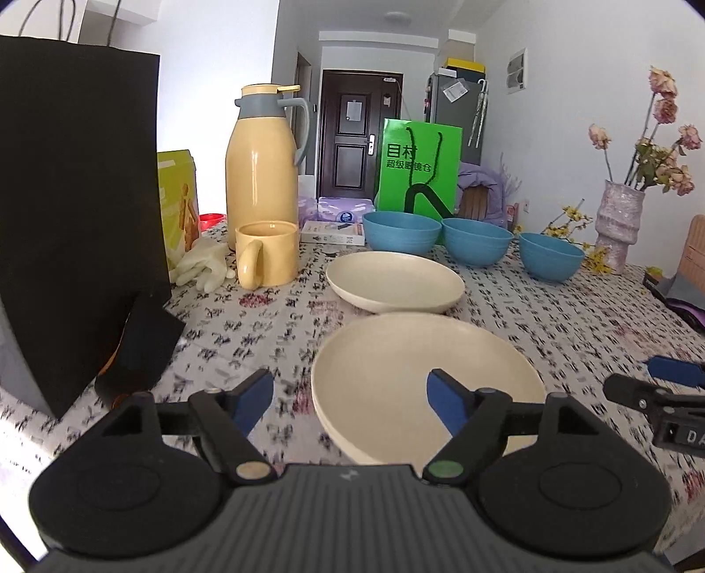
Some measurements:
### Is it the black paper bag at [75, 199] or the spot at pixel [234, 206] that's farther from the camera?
The spot at pixel [234, 206], by depth.

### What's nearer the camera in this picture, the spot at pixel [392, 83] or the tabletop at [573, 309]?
Closer: the tabletop at [573, 309]

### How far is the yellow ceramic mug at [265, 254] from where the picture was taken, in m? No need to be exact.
Roughly 0.45m from the viewpoint.

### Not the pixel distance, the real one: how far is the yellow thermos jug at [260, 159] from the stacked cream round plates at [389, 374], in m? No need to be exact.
Just about 0.43m.

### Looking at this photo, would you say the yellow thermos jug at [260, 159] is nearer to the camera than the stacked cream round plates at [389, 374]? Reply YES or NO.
NO

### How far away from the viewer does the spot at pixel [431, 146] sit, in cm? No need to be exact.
Estimated at 65cm.

